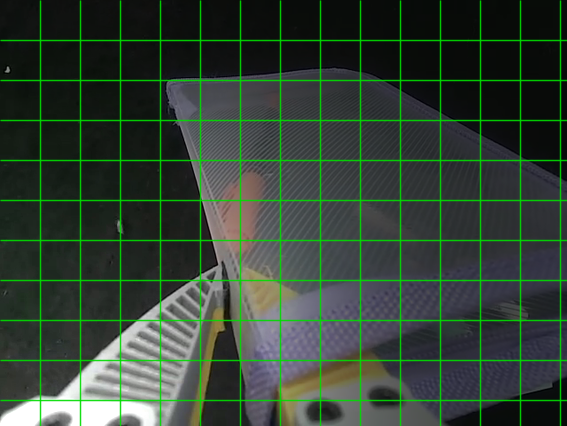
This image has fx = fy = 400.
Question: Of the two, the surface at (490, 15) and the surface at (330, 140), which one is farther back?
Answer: The surface at (490, 15).

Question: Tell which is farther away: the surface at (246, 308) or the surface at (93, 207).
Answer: The surface at (93, 207).

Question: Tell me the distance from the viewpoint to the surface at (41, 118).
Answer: 242 mm.

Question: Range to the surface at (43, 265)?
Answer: 238 mm.

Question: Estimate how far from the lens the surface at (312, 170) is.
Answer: 220 mm.

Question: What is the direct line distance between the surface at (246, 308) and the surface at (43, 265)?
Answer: 187 mm.

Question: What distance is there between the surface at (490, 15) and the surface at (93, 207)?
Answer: 312 mm.

